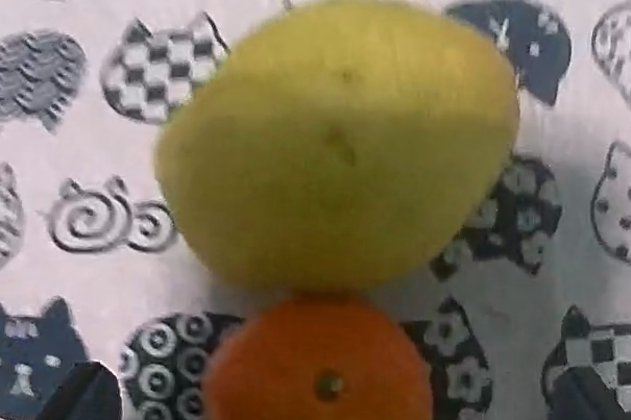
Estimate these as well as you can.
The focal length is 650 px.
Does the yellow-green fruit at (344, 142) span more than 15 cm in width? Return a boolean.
False
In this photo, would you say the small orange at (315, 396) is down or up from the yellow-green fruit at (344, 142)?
Down
